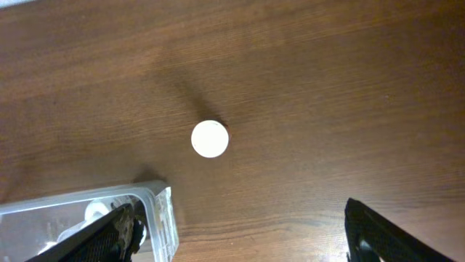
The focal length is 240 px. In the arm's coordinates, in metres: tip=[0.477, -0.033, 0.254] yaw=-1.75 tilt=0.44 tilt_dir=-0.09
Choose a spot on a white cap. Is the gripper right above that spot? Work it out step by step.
White cap: pixel (211, 137)
Spot straight below the gripper: (238, 155)
Error right in the image ≈ -0.024 m
Error up in the image ≈ 0.030 m
Image right, in the arm's axes = (cos(yaw), sin(yaw)) = (cos(-1.75), sin(-1.75)) = (-0.178, -0.984)
Image up, in the arm's axes = (-sin(yaw), cos(yaw)) = (0.984, -0.178)
Move = error right × image right + error up × image up = -0.024 × (-0.178, -0.984) + 0.030 × (0.984, -0.178) = (0.034, 0.018) m
Target = tip + move = (0.477, -0.033) + (0.034, 0.018) = (0.511, -0.015) m
Distance to move = √(0.034² + 0.018²) = 0.038 m
Lined up (within 0.02 m)? 0.038 ≥ 0.02, so no
